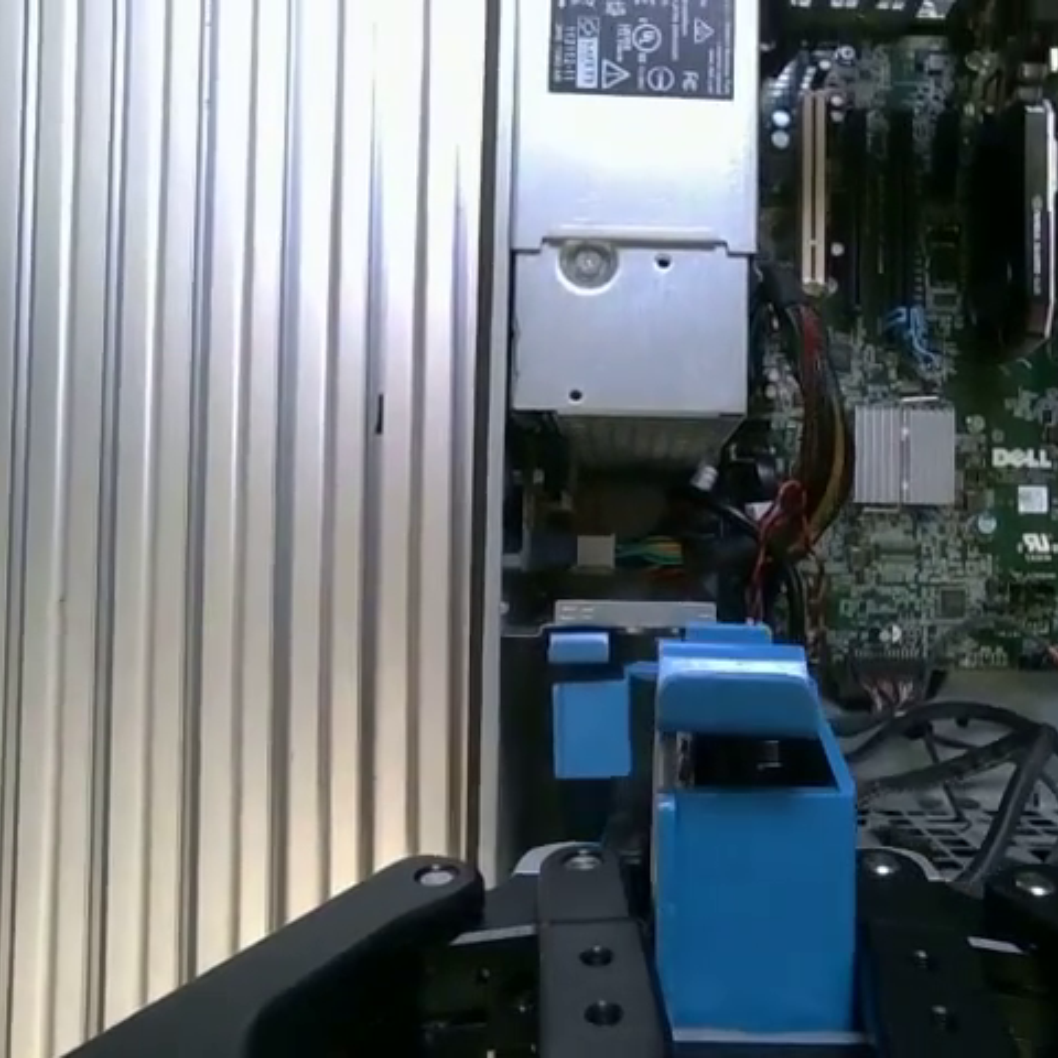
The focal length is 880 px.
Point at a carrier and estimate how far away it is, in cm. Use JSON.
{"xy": [752, 840], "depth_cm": 10.7}
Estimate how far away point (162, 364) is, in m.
0.386
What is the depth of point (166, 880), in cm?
37.5
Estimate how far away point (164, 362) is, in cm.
38.6
